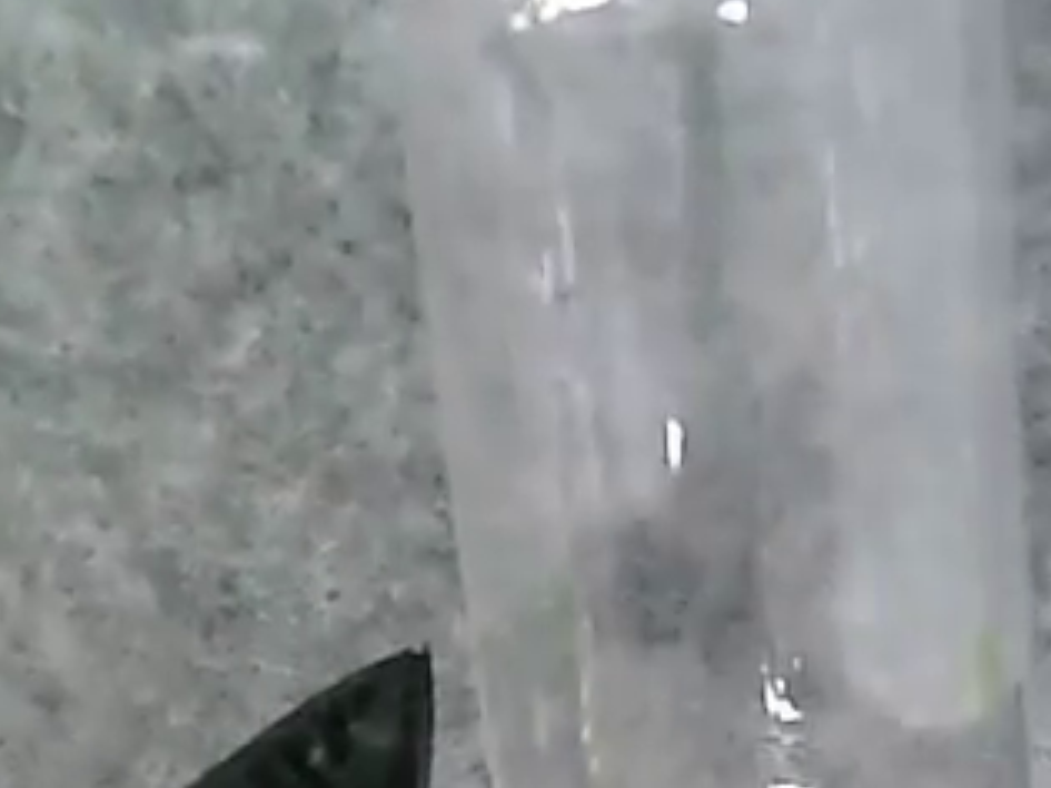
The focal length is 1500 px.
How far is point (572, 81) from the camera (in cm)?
11.5
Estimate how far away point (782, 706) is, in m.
0.13
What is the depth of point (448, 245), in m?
0.13
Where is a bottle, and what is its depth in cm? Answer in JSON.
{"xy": [709, 91], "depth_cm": 11.5}
